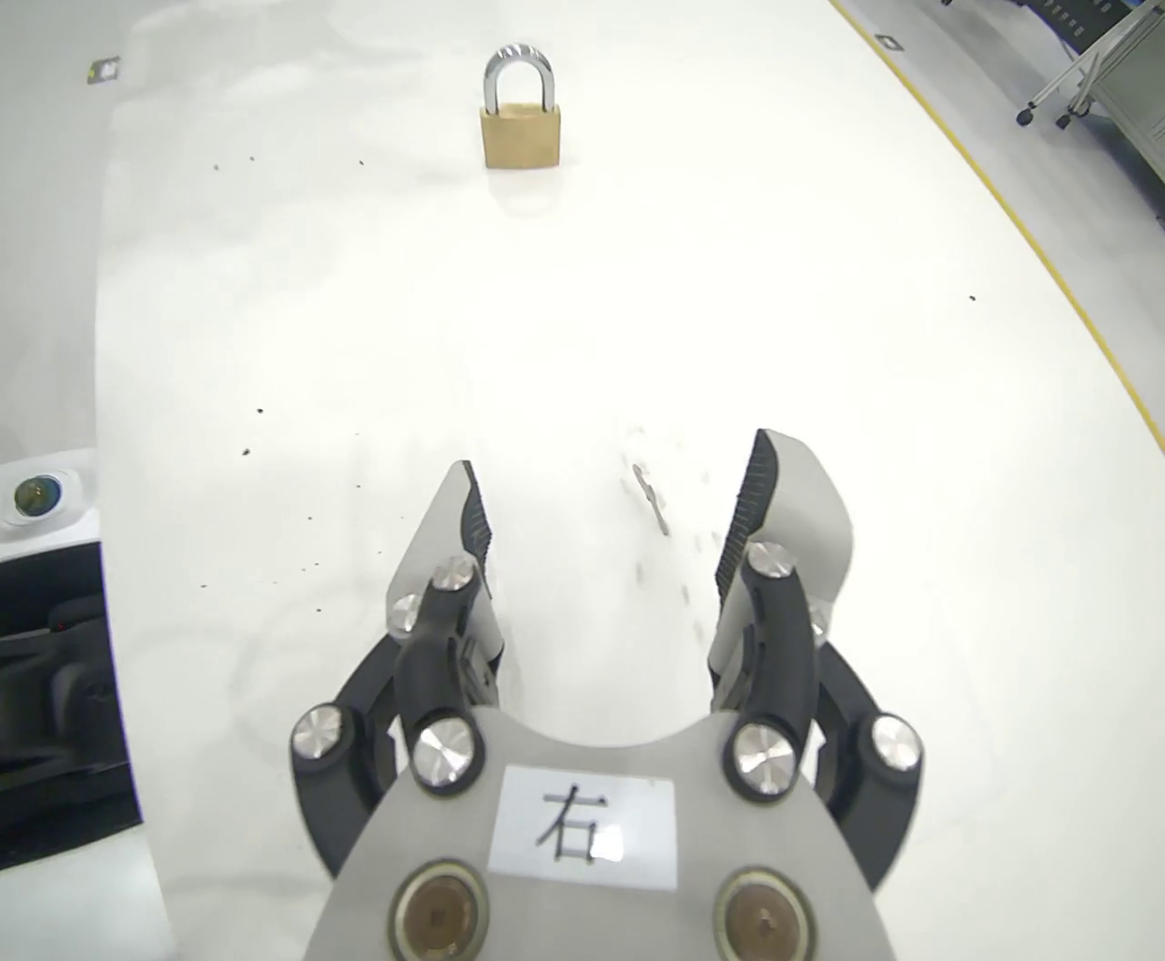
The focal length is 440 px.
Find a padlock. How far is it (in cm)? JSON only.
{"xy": [521, 127], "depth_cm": 24.1}
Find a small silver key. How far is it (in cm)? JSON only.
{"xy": [651, 496], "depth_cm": 20.0}
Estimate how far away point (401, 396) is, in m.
0.21
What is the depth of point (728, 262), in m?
0.25
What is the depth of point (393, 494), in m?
0.19
